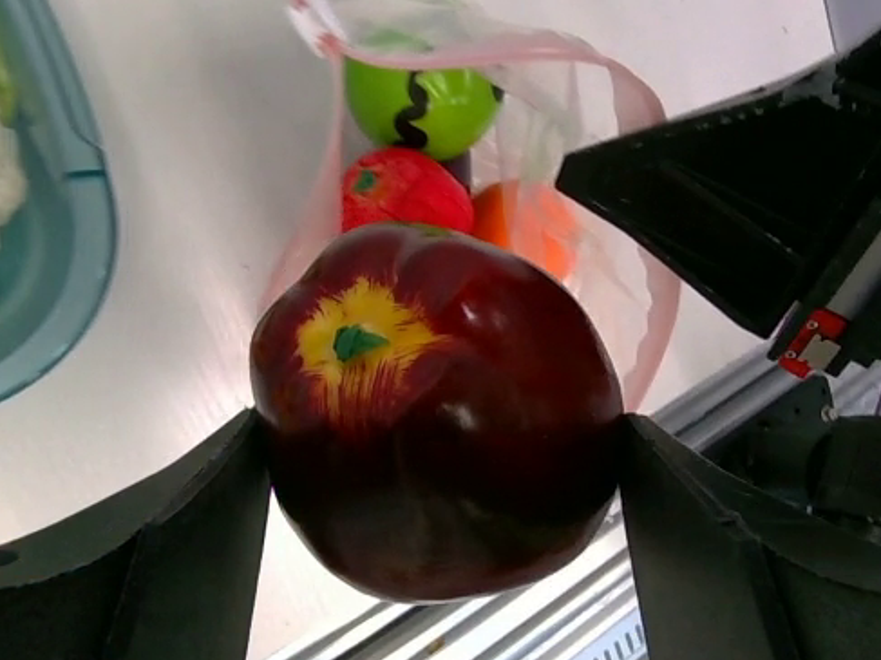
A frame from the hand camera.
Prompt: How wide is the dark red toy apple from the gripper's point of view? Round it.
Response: Looks like 0.07 m.

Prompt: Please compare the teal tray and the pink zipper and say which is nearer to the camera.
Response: Pretty sure it's the pink zipper.

